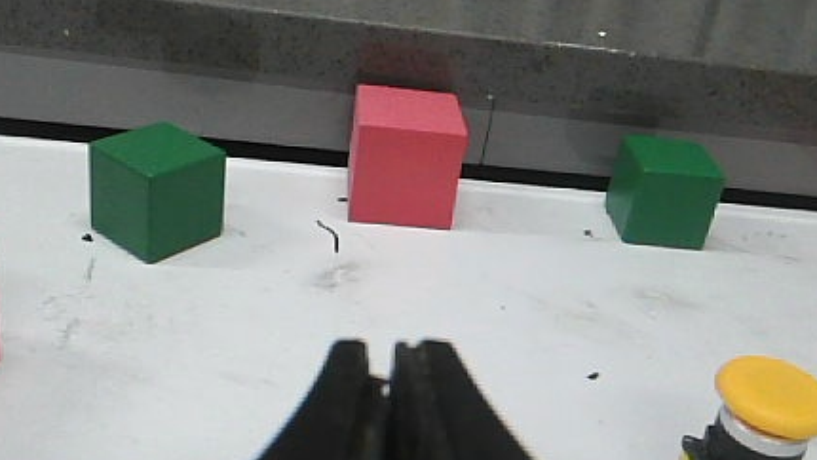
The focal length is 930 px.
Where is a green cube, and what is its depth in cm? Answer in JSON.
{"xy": [154, 175], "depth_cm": 44.0}
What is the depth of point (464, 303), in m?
0.465
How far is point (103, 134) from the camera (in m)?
0.575
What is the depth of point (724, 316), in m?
0.488
